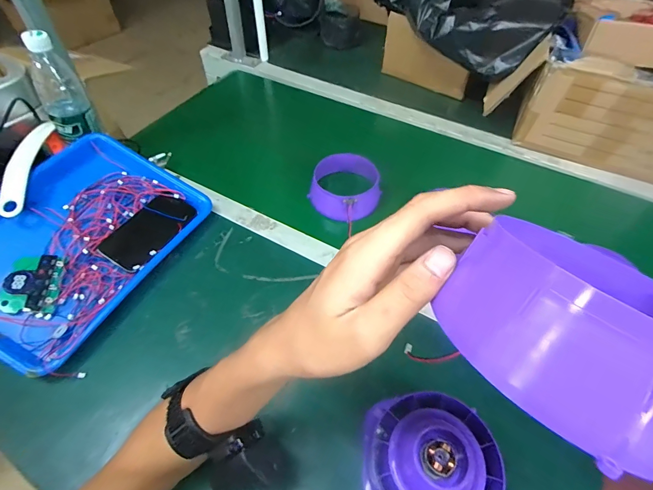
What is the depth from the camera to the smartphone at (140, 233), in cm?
55.4
